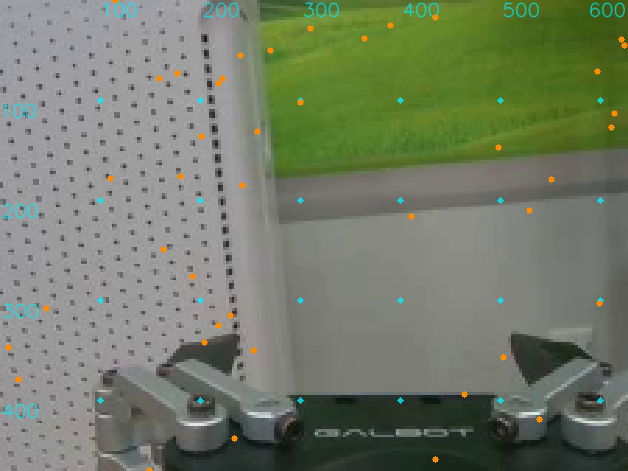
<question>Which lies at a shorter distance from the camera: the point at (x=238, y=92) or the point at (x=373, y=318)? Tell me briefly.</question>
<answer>The point at (x=238, y=92).</answer>
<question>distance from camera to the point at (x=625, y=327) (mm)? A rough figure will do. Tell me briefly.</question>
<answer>I'd estimate 1113 mm.</answer>
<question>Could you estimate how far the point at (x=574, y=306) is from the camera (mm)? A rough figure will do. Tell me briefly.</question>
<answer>The point at (x=574, y=306) sits about 1109 mm away.</answer>
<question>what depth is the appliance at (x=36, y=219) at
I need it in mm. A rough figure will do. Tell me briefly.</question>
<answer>Approximately 570 mm.</answer>
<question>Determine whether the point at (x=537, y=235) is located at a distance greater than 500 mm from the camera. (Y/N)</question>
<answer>Y</answer>
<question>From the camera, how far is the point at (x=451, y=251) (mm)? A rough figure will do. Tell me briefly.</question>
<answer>1098 mm, roughly.</answer>
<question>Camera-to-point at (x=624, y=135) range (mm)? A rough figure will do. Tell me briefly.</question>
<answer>Depth: 1041 mm.</answer>
